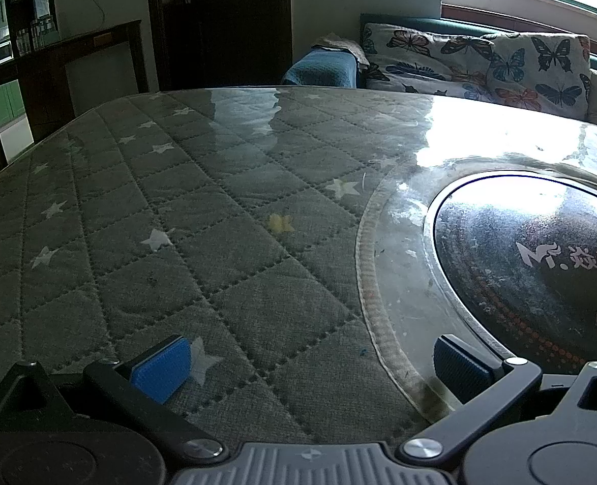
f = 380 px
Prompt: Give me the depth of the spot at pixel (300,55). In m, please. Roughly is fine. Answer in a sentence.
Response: The camera is separated from the spot at pixel (300,55) by 1.85 meters.

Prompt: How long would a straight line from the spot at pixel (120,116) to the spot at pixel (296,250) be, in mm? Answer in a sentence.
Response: Taking depth into account, the spot at pixel (120,116) and the spot at pixel (296,250) are 398 millimeters apart.

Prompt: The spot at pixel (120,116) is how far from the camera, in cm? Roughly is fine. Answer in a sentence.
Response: The range from the camera to the spot at pixel (120,116) is 47 centimeters.

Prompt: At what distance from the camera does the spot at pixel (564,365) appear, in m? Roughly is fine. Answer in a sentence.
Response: The spot at pixel (564,365) sits 0.14 meters from the camera.

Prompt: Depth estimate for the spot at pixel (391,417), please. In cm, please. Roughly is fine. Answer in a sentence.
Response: Relative to the camera, the spot at pixel (391,417) sits at a depth of 13 centimeters.

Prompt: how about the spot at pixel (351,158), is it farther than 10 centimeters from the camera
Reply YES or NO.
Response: YES

